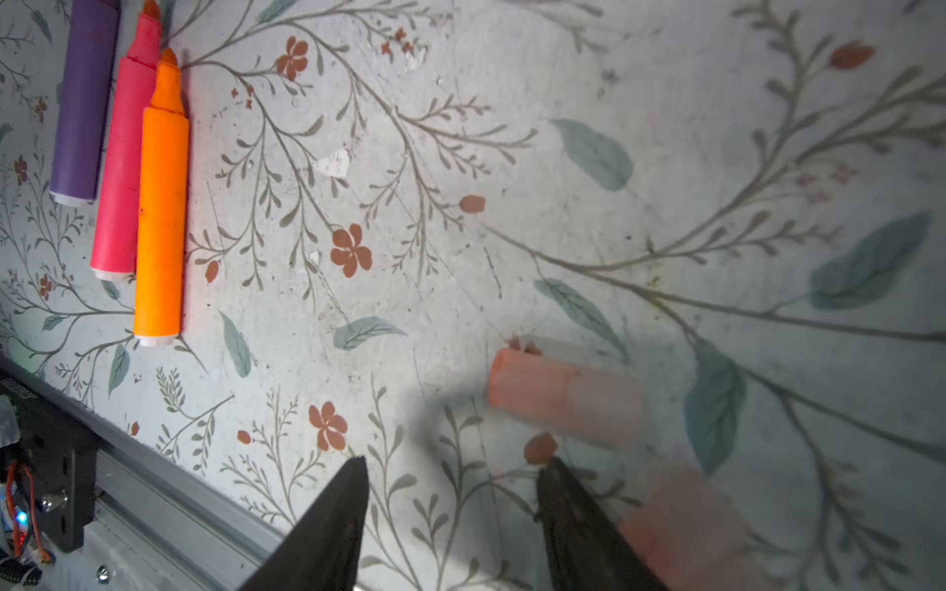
- left or right the orange pen @ (165,128): Left.
- end effector to the orange pen @ (165,128) axial: 10 centimetres.
- the orange pen @ (165,128) above/below tool axis (wrist cam): Up by 8 centimetres.
